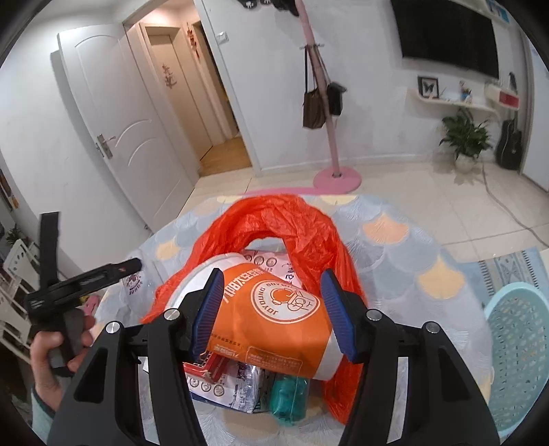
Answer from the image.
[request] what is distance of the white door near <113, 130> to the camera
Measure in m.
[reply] The z-distance from the camera to the white door near <113, 130> is 1.07 m.
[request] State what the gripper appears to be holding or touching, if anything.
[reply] The gripper's jaws are open and do not appear to be holding anything.
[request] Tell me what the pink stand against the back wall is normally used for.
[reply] Hanging coats and bags
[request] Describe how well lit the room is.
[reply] The room is brightly and fairly evenly lit.
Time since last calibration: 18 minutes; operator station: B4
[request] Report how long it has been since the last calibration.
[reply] It has been 18 minutes since the last calibration.
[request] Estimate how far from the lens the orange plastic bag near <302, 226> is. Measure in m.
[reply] Looking through the camera, the orange plastic bag near <302, 226> is about 0.17 m away.
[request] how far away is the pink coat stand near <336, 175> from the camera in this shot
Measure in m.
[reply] Seen from the camera, the pink coat stand near <336, 175> lies at a depth of 1.51 m.
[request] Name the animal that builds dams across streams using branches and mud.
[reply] The beaver
